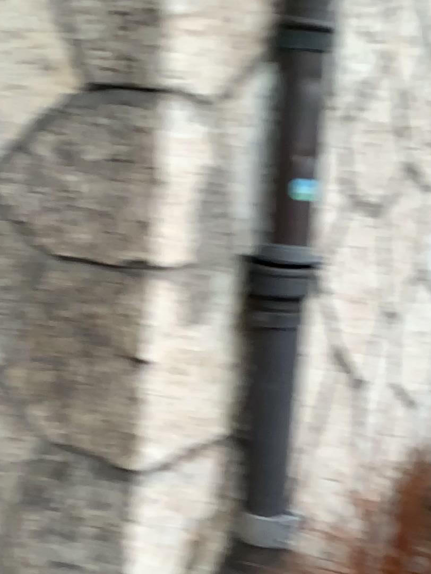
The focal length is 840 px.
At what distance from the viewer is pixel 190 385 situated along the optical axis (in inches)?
62.1

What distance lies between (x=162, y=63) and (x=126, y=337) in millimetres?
498

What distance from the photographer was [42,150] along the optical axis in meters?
1.61

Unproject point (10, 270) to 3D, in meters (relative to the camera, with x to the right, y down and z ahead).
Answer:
(-0.42, -0.03, 1.69)

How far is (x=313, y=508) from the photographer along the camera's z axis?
186 cm

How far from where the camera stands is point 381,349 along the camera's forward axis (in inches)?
93.9

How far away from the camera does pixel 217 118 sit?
1477mm

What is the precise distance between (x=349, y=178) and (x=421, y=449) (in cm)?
123

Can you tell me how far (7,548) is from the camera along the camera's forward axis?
1810 millimetres

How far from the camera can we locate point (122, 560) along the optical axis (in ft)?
5.31

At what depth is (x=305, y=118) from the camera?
1.64 metres

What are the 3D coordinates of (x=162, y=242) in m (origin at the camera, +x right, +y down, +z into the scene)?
(-0.09, -0.08, 1.49)

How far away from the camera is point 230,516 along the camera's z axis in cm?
181

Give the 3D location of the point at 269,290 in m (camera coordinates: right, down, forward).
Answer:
(0.11, 0.01, 1.75)
